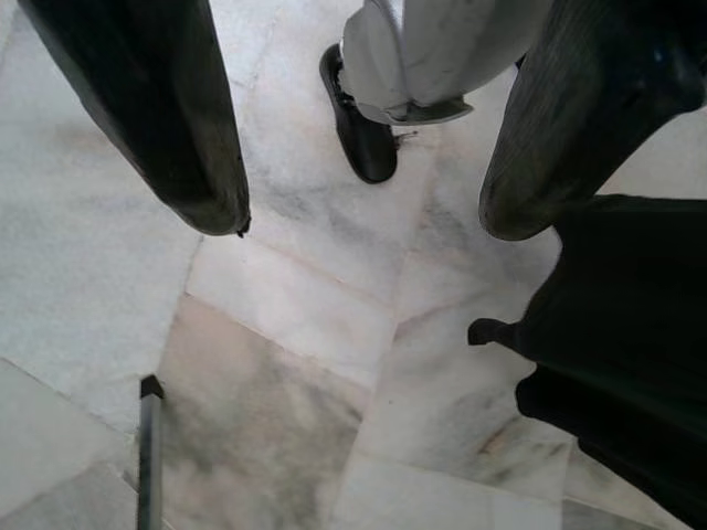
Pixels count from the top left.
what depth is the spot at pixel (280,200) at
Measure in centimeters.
I'd estimate 61.9 cm.

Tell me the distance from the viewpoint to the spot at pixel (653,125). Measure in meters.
Maybe 0.064 m.

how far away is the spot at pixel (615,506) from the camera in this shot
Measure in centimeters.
The camera is 75.3 cm from the spot at pixel (615,506).

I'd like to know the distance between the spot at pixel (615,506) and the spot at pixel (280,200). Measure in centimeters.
Best guess: 76.0 cm.

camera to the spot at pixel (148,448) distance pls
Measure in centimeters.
Its depth is about 52.6 cm.

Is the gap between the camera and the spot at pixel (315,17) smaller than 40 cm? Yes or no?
No.

